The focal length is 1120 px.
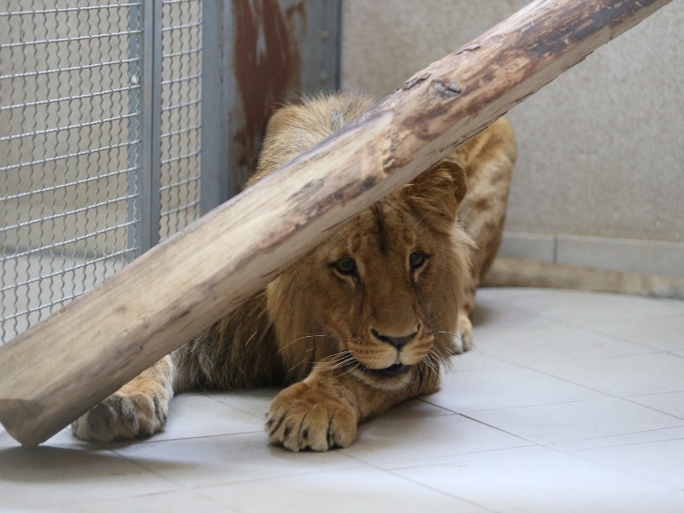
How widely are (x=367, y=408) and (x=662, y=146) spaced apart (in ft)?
9.53

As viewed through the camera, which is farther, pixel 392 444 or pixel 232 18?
pixel 232 18

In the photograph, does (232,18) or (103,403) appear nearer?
(103,403)

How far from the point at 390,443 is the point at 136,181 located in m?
1.62

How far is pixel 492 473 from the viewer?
116 inches

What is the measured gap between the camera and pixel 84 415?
10.1 feet

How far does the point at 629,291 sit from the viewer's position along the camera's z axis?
5522 millimetres

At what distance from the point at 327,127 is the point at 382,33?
2.42 m

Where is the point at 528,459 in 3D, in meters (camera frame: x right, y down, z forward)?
(0.51, 0.56, 3.08)

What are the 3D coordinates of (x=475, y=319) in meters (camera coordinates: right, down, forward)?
(0.61, 0.28, 5.07)

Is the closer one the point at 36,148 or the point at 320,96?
the point at 320,96

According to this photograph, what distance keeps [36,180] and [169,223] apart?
4.54ft

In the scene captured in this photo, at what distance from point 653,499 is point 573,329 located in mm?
2156

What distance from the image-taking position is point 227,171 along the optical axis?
475cm

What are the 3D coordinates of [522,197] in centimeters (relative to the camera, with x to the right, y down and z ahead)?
(96, -31, 595)

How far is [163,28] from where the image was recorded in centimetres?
470

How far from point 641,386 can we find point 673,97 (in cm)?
212

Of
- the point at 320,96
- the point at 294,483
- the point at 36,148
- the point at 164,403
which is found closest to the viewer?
the point at 294,483

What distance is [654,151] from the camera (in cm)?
564

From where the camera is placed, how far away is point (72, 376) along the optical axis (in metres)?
2.75

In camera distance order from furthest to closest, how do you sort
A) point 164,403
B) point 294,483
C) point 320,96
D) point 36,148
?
1. point 36,148
2. point 320,96
3. point 164,403
4. point 294,483

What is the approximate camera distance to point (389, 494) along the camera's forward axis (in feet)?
9.02

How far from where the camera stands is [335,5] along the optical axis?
5.85 metres
